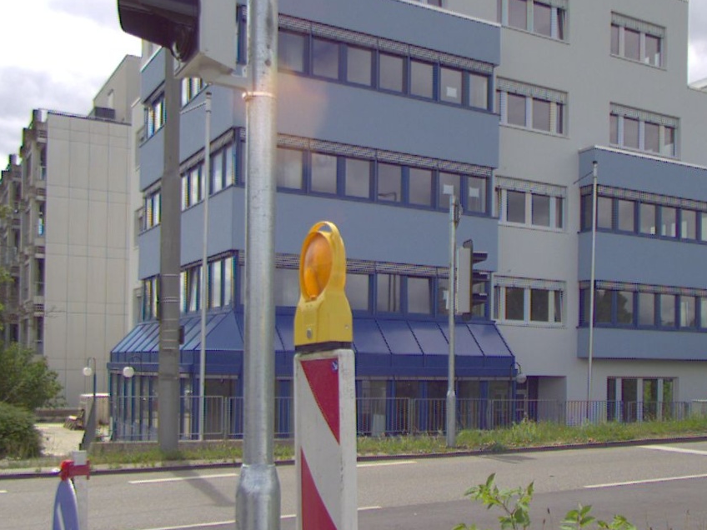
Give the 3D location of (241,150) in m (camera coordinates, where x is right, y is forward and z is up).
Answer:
(-0.38, 2.84, 0.37)

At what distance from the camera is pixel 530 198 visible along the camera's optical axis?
3573 cm

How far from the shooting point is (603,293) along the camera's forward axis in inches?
1505

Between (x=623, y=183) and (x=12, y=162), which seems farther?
(x=12, y=162)

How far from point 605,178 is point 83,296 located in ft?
111

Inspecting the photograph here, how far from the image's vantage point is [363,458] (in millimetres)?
12260

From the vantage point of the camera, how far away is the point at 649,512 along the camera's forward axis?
7.76 meters

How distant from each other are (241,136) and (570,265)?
31704 millimetres

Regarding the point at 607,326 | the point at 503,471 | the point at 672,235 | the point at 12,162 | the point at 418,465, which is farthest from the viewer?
the point at 12,162

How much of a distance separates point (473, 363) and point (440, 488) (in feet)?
62.0

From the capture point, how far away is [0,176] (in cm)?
6961

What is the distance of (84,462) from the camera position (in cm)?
1160

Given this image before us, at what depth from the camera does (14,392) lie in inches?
723

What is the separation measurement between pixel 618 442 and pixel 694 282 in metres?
23.4

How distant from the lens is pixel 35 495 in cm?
885

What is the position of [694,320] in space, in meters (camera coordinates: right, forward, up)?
(14.75, 35.45, -2.31)

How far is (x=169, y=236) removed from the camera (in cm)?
1340

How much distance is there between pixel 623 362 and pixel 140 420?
1972cm

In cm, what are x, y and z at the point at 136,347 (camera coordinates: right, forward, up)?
(-795, 2990, -290)

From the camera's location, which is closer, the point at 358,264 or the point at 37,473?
the point at 37,473

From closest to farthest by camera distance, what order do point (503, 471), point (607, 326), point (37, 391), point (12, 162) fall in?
1. point (503, 471)
2. point (37, 391)
3. point (607, 326)
4. point (12, 162)

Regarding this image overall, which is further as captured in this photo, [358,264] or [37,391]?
[358,264]

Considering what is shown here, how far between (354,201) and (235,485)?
1865 centimetres
